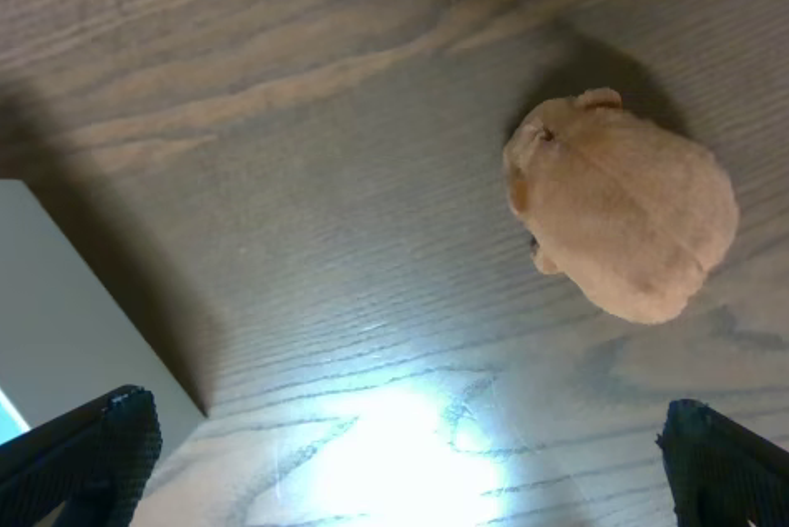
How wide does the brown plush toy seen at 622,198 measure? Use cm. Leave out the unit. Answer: 7.5
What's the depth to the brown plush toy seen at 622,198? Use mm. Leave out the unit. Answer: 221
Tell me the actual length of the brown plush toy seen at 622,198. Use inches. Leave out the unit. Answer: 4.1
